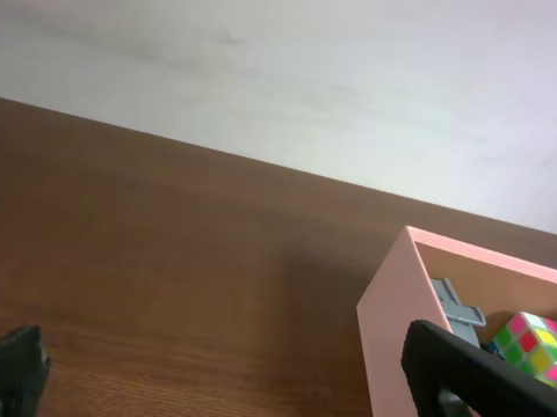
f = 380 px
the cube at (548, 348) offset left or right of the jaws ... 245 mm right
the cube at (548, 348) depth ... 286 mm
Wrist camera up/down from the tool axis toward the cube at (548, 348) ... down
